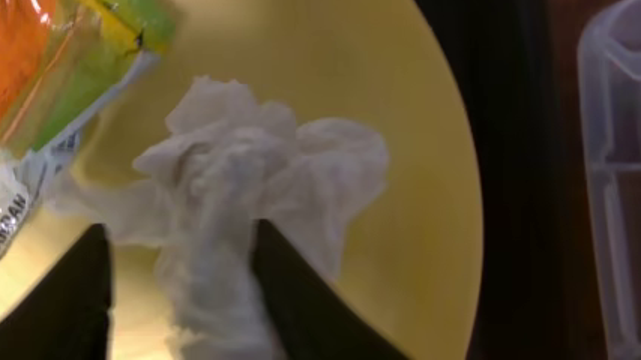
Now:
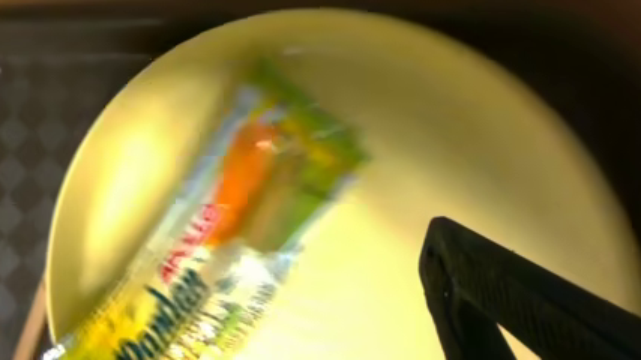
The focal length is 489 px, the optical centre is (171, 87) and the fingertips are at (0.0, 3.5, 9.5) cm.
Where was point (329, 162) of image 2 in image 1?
[123, 38]
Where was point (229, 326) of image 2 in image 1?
out of view
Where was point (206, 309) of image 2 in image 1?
out of view
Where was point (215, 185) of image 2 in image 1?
out of view
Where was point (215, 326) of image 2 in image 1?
out of view
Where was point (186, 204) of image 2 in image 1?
out of view
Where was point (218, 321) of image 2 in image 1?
out of view
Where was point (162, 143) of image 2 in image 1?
out of view
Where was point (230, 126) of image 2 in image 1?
out of view
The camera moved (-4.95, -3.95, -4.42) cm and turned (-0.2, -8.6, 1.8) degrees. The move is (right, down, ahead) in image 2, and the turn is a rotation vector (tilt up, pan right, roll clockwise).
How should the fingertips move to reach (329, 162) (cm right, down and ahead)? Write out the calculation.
In image 1: (123, 38)
Lens distortion: small
Corrected for the turn = (123, 38) rotated by (0.2, 8.6, -1.8) degrees = (195, 37)
Disparity in x = 195 - 329 = -134 px
Pixels from centre = 195 - 171 = 24 px
Depth = (focal length * move right - pixels from centre * move ahead) / disparity = (489 * (-4.95) - 24 * (-4.42)) / (-134) = (-2420.55 - (-106.08)) / (-134) = -2314.47 / (-134) = 17.3 cm
Right of the camera = (x - centre x) * depth / focal length = (329 - 171) * 17.3 / 489 = 5.6 cm
Down from the camera = (y - centre y) * depth / focal length = (162 - 87) * 17.3 / 489 = 2.7 cm
From the fingertips = (right, down, depth) - fingertips = (5.6, 2.7, 17.3) - (0.0, 3.5, 9.5) = (5.6, -0.8, 7.8) cm
Between the fingers? no
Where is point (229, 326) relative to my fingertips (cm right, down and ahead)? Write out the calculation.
In image 1: out of view, so can't triangulate
Estimated depth ~ 16.4 cm
Right of the camera = (x - centre x) * depth / focal length = (229 - 171) * 16.4 / 489 = 1.9 cm
Down from the camera = (y - centre y) * depth / focal length = (326 - 87) * 16.4 / 489 = 8.0 cm
From the fingertips = (right, down, depth) - fingertips = (1.9, 8.0, 16.4) - (0.0, 3.5, 9.5) = (1.9, 4.5, 6.9) cm
Between the fingers? no
